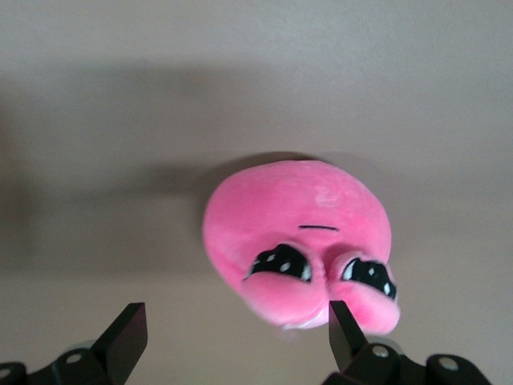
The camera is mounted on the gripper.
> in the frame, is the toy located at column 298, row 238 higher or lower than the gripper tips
Higher.
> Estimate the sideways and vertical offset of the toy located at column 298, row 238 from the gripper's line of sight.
4.3cm to the right / 1.5cm up.
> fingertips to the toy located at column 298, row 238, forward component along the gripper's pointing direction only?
Approximately 8.1cm.
